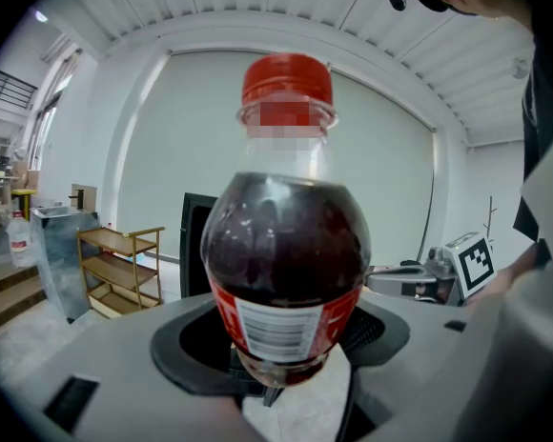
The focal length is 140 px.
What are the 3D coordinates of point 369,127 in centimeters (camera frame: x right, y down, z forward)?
(98.0, -101.3, 120.0)

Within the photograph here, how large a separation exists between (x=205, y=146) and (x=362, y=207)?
1.566 metres

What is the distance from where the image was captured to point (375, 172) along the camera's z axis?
1263 millimetres

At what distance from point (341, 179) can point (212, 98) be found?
1.436 m

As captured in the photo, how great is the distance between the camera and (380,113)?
1.197 meters

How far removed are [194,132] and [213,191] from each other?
1.869 ft

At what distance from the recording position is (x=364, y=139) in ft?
3.970

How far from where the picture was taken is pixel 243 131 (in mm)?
1117

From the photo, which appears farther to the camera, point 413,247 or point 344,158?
point 413,247

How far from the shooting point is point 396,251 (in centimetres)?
142.7

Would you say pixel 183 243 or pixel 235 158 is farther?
pixel 235 158

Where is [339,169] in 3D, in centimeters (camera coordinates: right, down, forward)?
(58.3, -48.5, 121.7)

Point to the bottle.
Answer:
(287, 265)

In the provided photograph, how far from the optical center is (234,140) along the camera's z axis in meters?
1.117

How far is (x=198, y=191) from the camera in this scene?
1136 millimetres

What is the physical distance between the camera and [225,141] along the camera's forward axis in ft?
3.641

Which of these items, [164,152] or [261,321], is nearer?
[261,321]

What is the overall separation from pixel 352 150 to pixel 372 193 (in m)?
0.482
